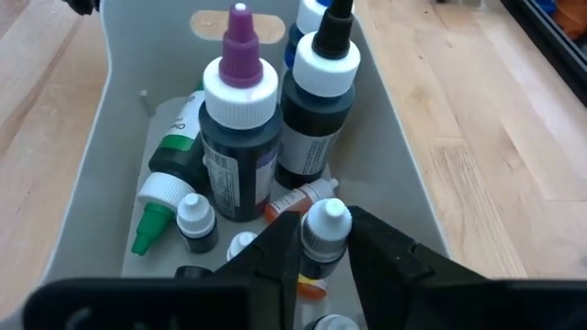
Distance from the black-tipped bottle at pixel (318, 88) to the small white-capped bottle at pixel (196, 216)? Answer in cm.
7.8
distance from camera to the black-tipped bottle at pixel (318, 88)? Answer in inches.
4.9
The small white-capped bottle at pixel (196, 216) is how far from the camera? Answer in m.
0.135
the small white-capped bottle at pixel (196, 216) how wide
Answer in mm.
17
